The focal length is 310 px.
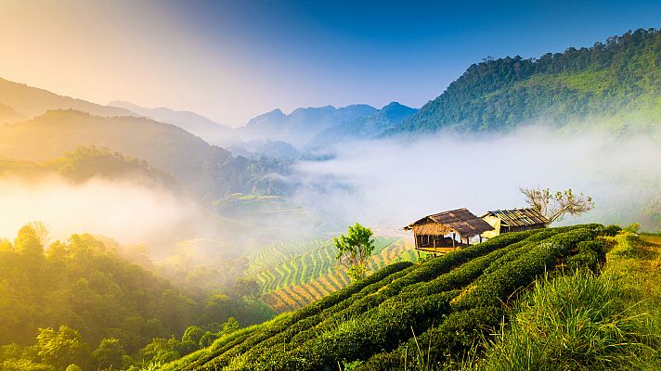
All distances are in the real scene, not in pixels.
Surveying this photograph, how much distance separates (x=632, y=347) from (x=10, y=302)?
196 feet

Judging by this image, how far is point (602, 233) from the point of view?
1880cm

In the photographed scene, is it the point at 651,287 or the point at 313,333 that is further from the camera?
the point at 313,333

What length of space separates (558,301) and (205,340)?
46967mm

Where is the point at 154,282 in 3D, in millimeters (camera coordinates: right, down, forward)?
(-39425, 21741, 68938)

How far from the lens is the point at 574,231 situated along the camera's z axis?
19.9 metres

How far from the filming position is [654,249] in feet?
48.3

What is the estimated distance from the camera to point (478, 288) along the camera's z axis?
36.4 ft

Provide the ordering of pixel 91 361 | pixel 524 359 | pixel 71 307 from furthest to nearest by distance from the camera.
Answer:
pixel 71 307 → pixel 91 361 → pixel 524 359

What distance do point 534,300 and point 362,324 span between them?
581 cm

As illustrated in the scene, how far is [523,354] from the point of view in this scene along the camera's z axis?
3734 mm

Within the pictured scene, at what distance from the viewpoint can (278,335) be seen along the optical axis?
13.9 metres

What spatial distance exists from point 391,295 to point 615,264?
847 centimetres

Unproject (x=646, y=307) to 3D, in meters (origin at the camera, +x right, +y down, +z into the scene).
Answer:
(5.45, 2.11, 5.30)

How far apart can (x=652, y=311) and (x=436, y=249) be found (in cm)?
2768

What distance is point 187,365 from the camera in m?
17.8

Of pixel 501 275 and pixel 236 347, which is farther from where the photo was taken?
pixel 236 347

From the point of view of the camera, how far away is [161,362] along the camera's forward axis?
31.4m

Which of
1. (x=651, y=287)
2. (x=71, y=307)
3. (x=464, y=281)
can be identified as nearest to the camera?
(x=651, y=287)

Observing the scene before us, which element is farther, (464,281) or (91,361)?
(91,361)

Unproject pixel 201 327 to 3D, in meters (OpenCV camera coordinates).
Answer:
(-25.22, 27.95, 60.34)

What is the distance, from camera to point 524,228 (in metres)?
34.2

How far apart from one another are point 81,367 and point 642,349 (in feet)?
150
